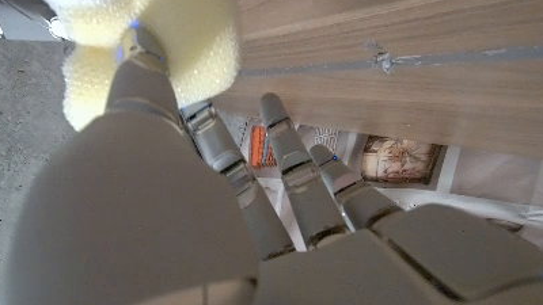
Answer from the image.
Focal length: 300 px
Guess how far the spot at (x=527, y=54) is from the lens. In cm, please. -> 24.6 centimeters
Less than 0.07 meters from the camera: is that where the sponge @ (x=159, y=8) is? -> nope
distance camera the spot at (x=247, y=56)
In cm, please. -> 43.4 centimeters
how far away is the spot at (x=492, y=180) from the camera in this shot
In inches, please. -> 18.2 inches
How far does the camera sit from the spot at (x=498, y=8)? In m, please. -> 0.213 meters
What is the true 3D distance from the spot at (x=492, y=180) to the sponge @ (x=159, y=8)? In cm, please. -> 49.9 centimeters
